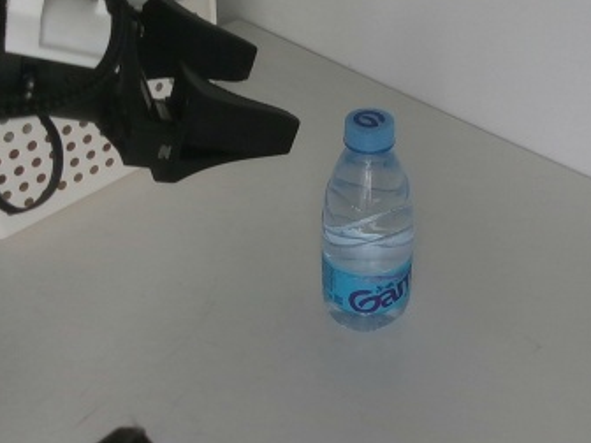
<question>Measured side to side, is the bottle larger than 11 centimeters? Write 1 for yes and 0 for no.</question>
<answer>0</answer>
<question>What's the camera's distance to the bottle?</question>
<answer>The depth is 51.3 centimeters.</answer>
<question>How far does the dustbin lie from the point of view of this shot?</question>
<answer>It's 62.0 centimeters away.</answer>
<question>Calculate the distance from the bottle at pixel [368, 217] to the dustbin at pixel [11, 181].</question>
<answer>About 29.8 centimeters, straight-line.</answer>
